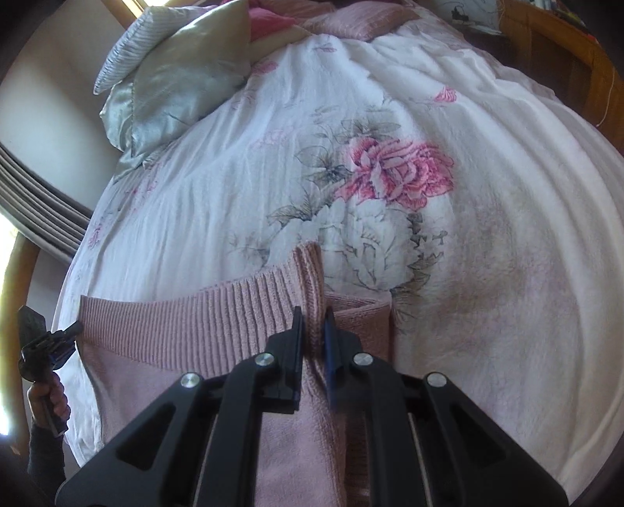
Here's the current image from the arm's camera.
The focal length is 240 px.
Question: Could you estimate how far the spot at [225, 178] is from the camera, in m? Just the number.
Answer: 0.302

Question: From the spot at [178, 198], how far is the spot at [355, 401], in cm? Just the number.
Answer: 38.2

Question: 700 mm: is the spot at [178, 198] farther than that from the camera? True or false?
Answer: false

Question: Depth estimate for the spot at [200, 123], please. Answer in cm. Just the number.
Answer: 49.9

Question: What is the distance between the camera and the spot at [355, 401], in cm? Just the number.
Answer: 6.2

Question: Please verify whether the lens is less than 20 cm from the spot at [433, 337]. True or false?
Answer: true

